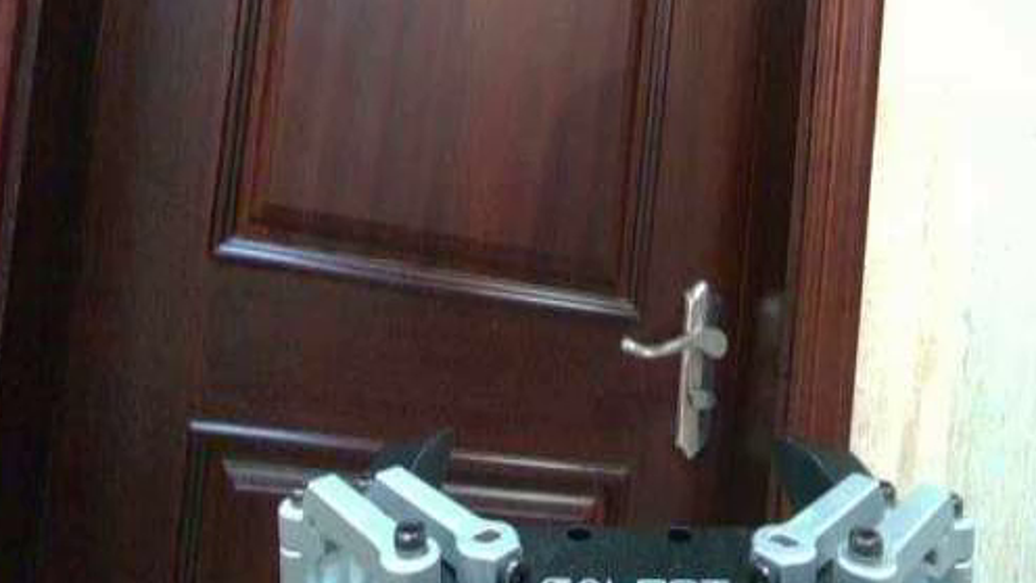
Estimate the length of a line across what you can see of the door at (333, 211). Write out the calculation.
Physical size ≈ 66.0 cm
Edge pixels: (87, 201), (757, 229)
Apparent size = sqrt((757 - 87)^2 + (229 - 201)^2) = 671 px
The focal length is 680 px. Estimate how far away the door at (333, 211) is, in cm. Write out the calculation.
Distance from the camera = focal length * physical size / apparent size = 680 * 66.0 / 671 = 66.9 cm
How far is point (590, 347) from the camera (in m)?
0.714
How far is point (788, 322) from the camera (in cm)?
66.7
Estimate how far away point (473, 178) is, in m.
0.697
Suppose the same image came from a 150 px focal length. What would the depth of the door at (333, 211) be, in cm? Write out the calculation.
Distance from the camera = focal length * physical size / apparent size = 150 * 66.0 / 671 = 14.8 cm
